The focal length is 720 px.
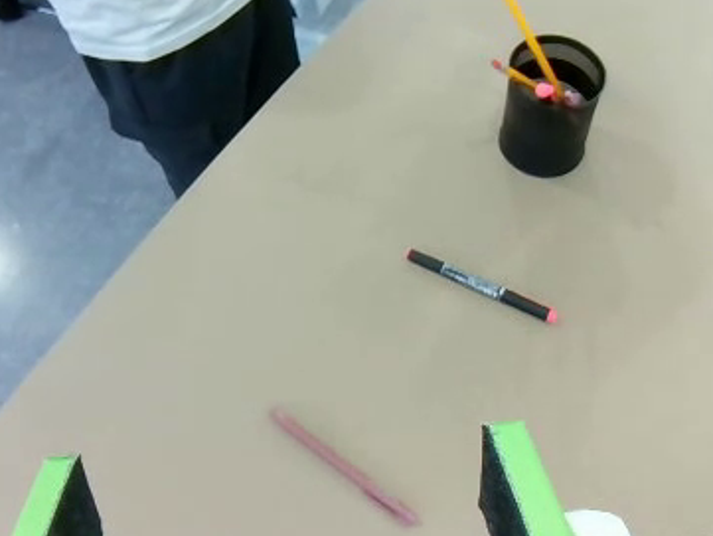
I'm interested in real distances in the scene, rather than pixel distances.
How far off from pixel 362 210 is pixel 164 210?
1232 mm

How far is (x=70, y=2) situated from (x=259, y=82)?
0.378m

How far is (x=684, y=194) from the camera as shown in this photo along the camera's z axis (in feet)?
2.029

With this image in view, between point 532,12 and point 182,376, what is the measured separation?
51.7cm

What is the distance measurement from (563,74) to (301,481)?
405 millimetres

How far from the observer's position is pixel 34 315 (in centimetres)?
165.4

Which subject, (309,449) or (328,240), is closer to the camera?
(309,449)

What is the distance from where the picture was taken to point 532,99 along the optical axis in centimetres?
56.1

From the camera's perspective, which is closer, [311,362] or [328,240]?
[311,362]

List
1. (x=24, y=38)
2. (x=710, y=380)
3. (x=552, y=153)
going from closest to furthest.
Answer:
(x=710, y=380)
(x=552, y=153)
(x=24, y=38)

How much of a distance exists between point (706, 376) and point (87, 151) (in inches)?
67.98

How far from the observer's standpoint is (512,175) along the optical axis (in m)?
0.639

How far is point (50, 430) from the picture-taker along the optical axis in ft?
1.835

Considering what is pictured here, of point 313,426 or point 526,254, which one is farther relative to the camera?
point 526,254

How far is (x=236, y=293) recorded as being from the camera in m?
0.605

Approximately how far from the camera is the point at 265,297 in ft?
1.976

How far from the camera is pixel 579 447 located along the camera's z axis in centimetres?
52.8

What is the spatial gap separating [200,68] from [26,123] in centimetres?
125.1

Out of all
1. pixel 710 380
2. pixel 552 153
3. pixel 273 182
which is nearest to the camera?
pixel 710 380

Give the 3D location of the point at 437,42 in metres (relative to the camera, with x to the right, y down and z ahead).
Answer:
(0.087, -0.232, 0.717)

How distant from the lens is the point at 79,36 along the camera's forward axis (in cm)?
87.0

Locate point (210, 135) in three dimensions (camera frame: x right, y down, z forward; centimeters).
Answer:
(-22.3, -20.4, 107.3)

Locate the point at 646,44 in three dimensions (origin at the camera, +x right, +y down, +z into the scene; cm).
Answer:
(31.4, -23.4, 70.0)
